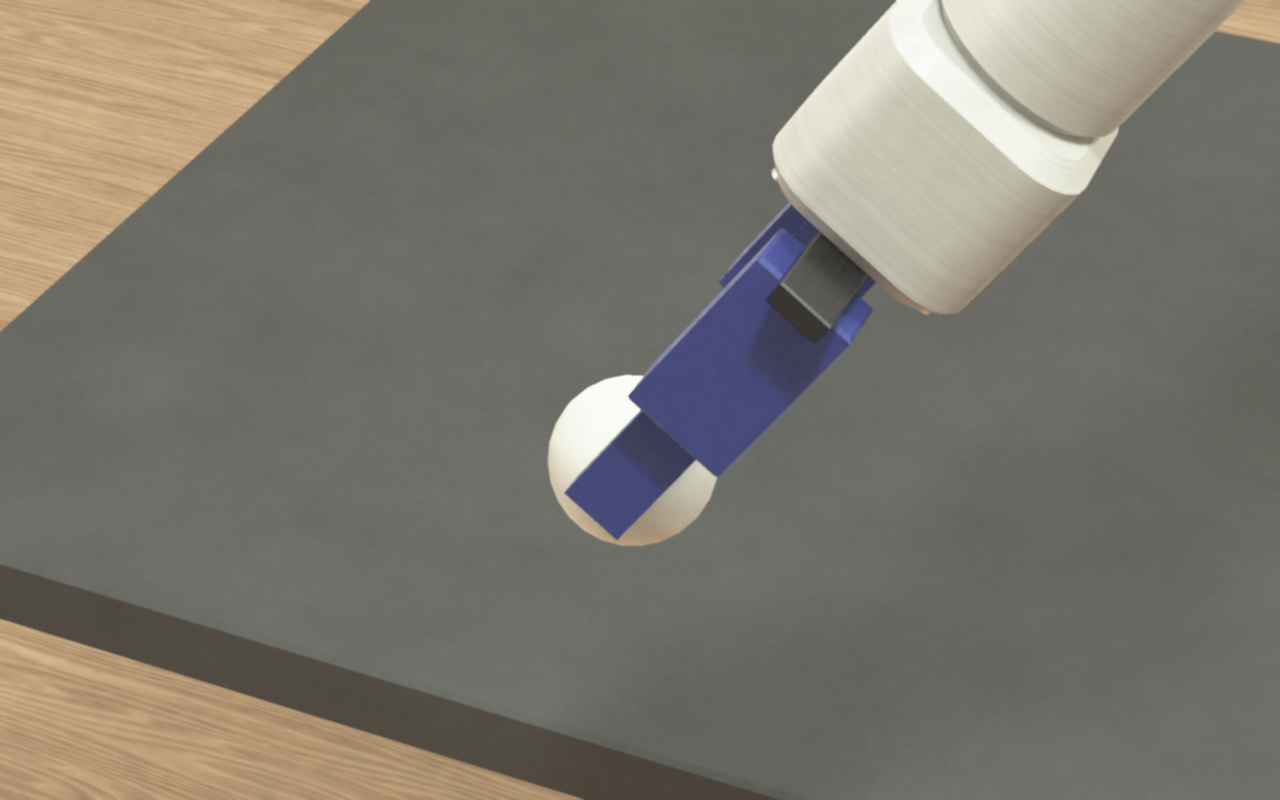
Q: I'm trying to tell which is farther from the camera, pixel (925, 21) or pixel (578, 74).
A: Pixel (578, 74).
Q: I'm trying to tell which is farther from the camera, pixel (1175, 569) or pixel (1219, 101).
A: Pixel (1219, 101).
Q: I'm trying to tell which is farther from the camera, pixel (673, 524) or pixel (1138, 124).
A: Pixel (1138, 124).
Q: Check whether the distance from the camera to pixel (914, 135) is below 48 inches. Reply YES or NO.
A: YES.
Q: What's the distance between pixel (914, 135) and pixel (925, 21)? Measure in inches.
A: 0.9 inches.
